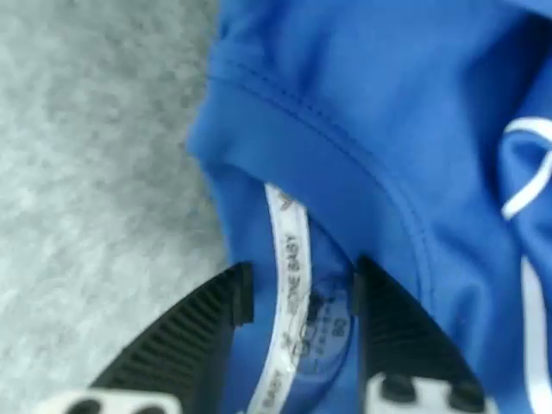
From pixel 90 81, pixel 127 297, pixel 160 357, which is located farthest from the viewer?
pixel 127 297

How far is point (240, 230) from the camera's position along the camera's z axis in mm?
115

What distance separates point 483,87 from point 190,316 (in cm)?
9.8

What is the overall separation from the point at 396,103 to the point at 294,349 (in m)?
0.081

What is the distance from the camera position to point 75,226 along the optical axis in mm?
122

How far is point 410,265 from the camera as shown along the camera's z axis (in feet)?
0.387

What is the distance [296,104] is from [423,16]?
0.037 m

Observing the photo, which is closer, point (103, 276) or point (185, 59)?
point (185, 59)

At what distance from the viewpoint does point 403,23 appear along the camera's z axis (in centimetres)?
9.5

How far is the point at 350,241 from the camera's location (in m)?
0.116

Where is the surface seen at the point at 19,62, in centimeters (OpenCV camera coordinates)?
(-7.0, -4.0, 10.7)

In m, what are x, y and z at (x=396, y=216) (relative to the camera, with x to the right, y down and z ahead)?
(0.035, 0.003, 0.113)

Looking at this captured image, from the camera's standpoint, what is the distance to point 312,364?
12.8 cm

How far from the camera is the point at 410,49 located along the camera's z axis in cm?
9.8

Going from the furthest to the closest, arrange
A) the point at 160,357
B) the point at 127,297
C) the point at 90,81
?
1. the point at 127,297
2. the point at 90,81
3. the point at 160,357

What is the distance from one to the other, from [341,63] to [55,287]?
11.3cm

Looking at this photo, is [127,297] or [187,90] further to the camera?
[127,297]

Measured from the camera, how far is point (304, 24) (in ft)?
0.310

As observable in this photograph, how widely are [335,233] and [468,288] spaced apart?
1.78 inches

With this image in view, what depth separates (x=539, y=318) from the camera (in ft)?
0.401

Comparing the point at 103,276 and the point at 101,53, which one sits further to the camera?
the point at 103,276

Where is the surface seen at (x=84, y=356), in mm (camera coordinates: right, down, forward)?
(-67, 53, 138)

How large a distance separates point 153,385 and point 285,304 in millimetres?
51
